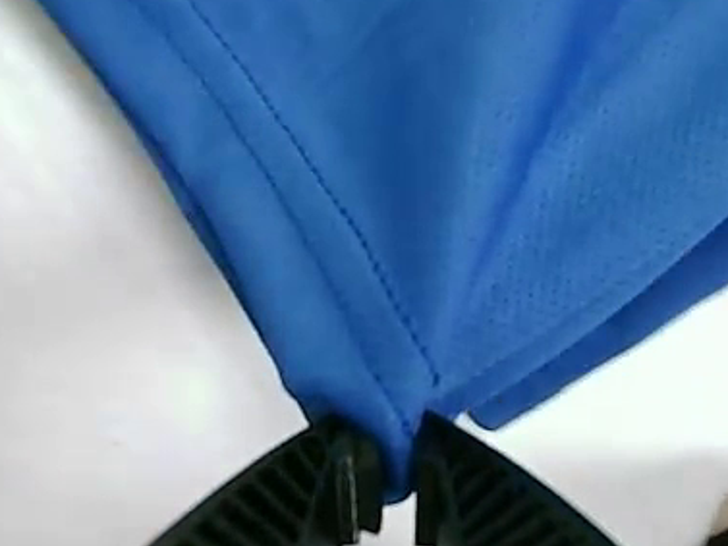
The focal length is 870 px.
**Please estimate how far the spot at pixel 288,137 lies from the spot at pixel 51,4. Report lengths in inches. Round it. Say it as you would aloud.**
two inches

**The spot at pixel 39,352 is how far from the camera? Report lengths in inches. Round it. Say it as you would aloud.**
eight inches

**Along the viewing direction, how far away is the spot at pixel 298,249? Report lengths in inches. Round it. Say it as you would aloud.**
six inches

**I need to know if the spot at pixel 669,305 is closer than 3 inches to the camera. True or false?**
false

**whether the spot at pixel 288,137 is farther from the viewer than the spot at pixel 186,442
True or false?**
false

